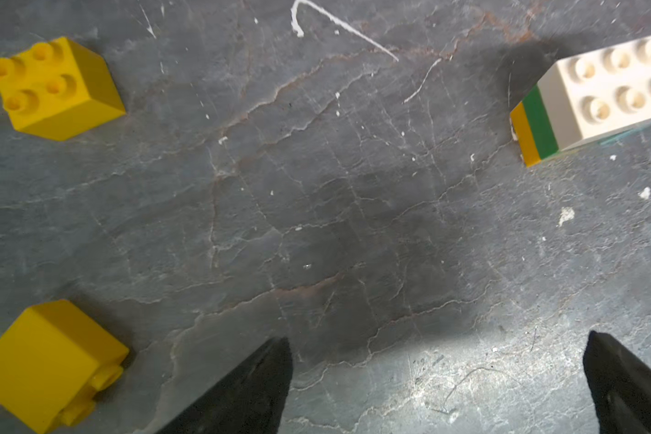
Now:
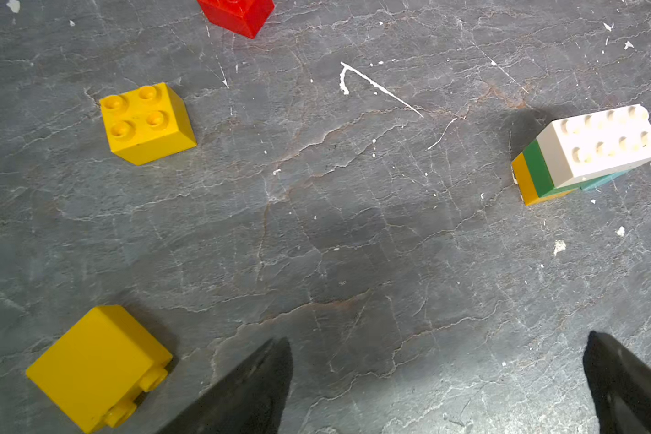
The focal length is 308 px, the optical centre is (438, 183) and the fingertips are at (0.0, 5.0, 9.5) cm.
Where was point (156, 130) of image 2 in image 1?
[63, 99]
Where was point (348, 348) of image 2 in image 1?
[318, 336]
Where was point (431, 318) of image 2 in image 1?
[411, 302]
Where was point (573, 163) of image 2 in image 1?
[583, 120]
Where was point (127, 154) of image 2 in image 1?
[37, 130]
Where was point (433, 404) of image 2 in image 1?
[414, 392]
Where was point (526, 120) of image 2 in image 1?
[531, 56]
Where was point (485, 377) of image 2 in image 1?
[472, 364]
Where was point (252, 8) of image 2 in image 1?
out of view
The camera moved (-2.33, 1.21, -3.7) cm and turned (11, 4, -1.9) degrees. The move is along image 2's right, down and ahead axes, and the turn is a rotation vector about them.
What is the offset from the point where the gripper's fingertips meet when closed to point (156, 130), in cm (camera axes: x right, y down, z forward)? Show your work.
Same point in image 1: (63, 99)
Lens distortion: small
Without the rotation = (63, 99) rotated by (-11, -4, 1.9) degrees = (24, 142)
Parallax in x = 24 − 156 = -132 px
Pixels from centre = 24 − 438 = -414 px
Depth = (focal length × move right − pixels from centre × move ahead) ÷ parallax = (308 × (-2.33) − (-414) × (-3.7)) ÷ (-132) = (-717.64 − 1531.8) ÷ (-132) = -2249.44 ÷ (-132) = 17.0 cm
Right of the camera = (x − centre x) × depth ÷ focal length = (156 − 438) × 17.0 ÷ 308 = -15.6 cm
Down from the camera = (y − centre y) × depth ÷ focal length = (130 − 183) × 17.0 ÷ 308 = -2.9 cm
Offset = (right, down, depth) − fingertips = (-15.6, -2.9, 17.0) − (0.0, 5.0, 9.5) = (-15.6, -7.9, 7.5) cm
Between the fingers? no
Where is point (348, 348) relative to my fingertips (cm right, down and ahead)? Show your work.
Same point in image 1: (318, 336)
Lens distortion: small
Without the rotation = (318, 336) rotated by (-11, -4, 1.9) degrees = (268, 420)
Parallax in x = 268 − 348 = -80 px
Pixels from centre = 268 − 438 = -170 px
Depth = (focal length × move right − pixels from centre × move ahead) ÷ parallax = (308 × (-2.33) − (-170) × (-3.7)) ÷ (-80) = (-717.64 − 629) ÷ (-80) = -1346.64 ÷ (-80) = 16.8 cm
Right of the camera ≈ -5.0 cm
Down from the camera ≈ 8.4 cm
Offset = (right, down, depth) − fingertips = (-5.0, 8.4, 16.8) − (0.0, 5.0, 9.5) = (-5.0, 3.4, 7.3) cm
Between the fingers? no
